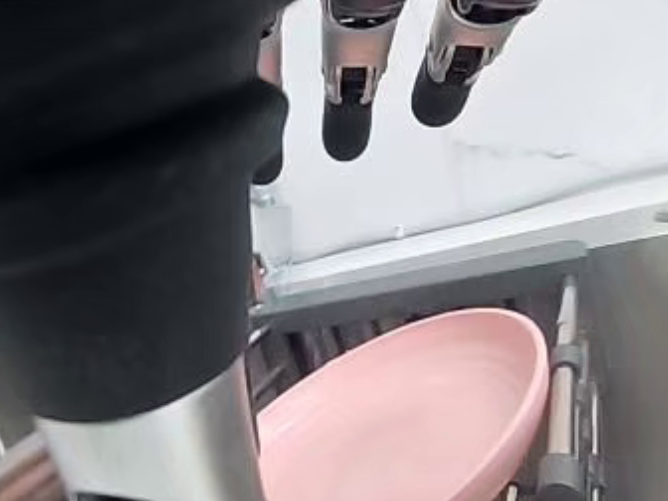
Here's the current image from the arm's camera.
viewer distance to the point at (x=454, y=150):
49.0 cm
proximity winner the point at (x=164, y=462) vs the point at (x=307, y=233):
The point at (x=164, y=462)
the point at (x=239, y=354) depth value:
6.7 cm
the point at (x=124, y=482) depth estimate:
6.2 cm
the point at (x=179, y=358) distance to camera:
5.9 cm
